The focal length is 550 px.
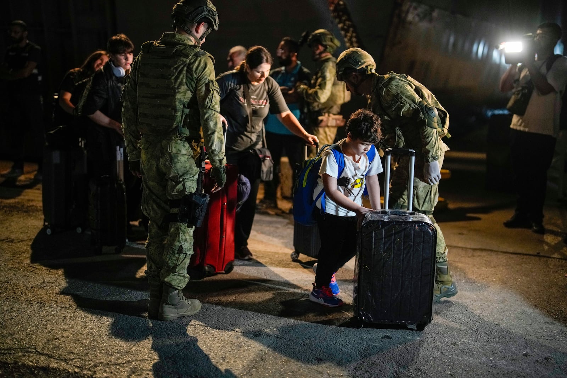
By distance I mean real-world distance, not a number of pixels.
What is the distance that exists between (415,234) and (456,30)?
7.45 metres

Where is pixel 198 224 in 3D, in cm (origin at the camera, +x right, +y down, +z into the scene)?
(-54, 23, 354)

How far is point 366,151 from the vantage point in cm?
374

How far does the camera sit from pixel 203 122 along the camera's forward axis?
3.41 metres

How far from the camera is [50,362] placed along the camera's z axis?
10.1ft

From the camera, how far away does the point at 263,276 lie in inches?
184

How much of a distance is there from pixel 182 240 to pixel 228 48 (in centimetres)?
529

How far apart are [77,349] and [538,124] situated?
5.14m

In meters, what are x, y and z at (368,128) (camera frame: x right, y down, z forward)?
(0.54, -0.38, 3.50)

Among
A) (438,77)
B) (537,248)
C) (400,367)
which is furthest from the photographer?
(438,77)

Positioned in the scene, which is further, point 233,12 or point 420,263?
point 233,12

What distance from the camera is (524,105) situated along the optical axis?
6.08m

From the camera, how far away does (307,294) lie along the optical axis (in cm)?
427

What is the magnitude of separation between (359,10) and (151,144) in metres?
4.82

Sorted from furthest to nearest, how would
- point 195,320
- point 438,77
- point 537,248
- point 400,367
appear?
point 438,77 → point 537,248 → point 195,320 → point 400,367

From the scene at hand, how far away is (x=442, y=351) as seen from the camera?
334 cm

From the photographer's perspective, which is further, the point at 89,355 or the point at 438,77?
the point at 438,77

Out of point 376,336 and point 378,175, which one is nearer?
point 376,336

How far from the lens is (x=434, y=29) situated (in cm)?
881

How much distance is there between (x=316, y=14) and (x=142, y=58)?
457 cm

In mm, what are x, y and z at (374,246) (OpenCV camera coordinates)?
(558, 354, 3398)

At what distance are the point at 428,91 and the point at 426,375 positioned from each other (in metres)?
2.04

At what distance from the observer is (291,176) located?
24.9ft
